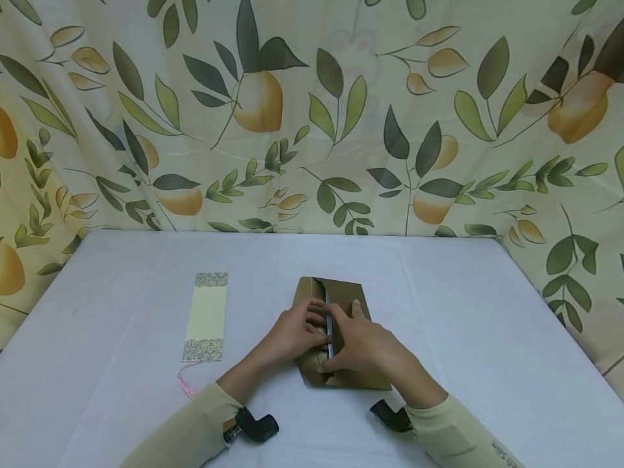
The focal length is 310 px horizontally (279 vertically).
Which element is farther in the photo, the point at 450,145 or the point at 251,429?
the point at 450,145

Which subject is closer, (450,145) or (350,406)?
(350,406)

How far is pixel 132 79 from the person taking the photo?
1.521 ft

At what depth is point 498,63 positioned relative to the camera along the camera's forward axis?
0.521m

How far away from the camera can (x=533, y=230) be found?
687 millimetres

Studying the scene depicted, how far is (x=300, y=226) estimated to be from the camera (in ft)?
2.500

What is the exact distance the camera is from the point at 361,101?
0.542m

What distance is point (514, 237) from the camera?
0.754m

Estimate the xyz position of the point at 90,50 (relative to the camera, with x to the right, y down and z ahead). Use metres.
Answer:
(-0.360, -0.333, 0.457)

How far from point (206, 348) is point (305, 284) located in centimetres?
21.9

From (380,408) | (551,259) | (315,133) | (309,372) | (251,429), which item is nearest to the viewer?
(251,429)

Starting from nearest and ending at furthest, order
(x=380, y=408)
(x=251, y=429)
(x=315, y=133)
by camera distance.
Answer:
(x=251, y=429)
(x=380, y=408)
(x=315, y=133)

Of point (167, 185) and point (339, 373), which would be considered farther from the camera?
point (167, 185)

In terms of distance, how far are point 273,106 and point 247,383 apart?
490mm

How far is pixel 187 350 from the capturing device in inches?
20.09

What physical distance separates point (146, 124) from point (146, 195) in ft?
0.626

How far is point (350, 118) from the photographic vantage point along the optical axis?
1.847 feet

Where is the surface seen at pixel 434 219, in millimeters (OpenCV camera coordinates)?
(271, -37, 757)

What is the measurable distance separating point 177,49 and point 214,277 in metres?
0.459

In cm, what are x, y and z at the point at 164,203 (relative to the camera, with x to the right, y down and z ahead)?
(-33.7, -7.8, 66.9)

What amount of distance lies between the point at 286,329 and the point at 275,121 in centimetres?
39.8

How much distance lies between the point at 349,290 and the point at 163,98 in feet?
1.678

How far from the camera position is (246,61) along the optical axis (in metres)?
0.477
